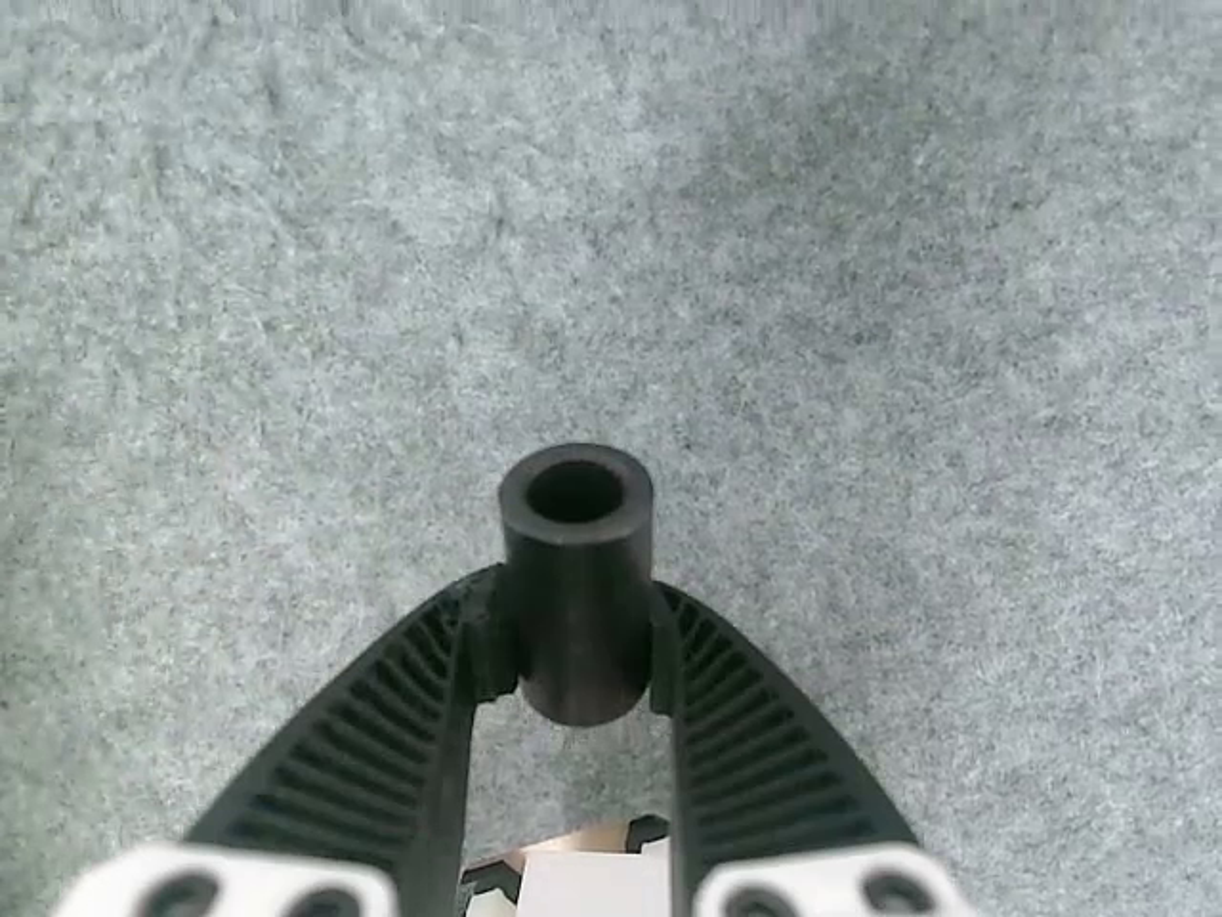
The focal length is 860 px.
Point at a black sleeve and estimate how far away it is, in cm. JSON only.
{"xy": [573, 575], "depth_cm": 11.3}
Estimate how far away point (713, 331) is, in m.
0.246
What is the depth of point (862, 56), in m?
0.237
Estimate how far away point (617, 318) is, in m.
0.246
